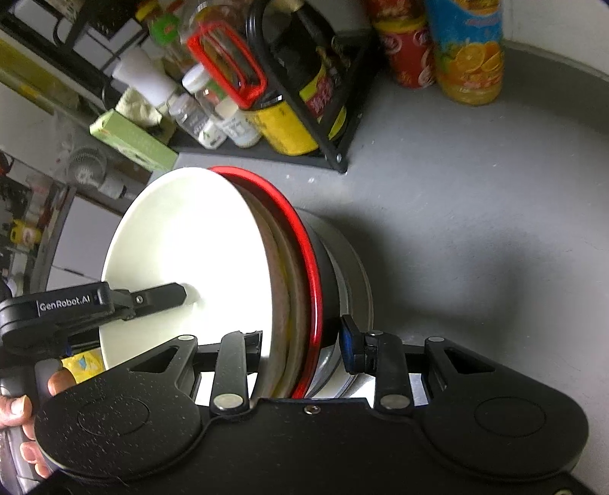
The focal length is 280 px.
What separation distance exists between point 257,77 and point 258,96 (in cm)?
1.8

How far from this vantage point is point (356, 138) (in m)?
0.30

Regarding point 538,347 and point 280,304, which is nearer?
point 280,304

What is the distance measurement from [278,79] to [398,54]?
0.16 m

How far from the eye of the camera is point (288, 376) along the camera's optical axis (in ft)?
0.35

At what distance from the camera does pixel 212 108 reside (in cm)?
29.9

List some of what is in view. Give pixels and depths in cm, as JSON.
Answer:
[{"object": "white bowl", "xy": [190, 259], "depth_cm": 19.2}, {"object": "red can", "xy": [407, 49], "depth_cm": 22.9}, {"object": "orange juice bottle", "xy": [468, 49], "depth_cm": 17.6}, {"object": "green box", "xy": [133, 140], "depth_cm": 36.0}]

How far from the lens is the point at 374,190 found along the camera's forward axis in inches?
10.54

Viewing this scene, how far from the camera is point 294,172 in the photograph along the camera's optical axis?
1.039 feet

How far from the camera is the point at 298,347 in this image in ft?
0.36

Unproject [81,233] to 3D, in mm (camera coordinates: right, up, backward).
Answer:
(-1002, 67, -922)

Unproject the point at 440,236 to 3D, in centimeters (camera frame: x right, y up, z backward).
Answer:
(11.1, 1.0, -22.7)

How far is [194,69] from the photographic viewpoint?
25.3cm

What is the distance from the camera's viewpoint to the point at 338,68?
25.9cm

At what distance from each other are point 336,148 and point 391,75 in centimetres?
14.6

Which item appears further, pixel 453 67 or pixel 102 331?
pixel 453 67

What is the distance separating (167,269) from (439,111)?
1.011ft

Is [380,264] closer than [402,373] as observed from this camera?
No
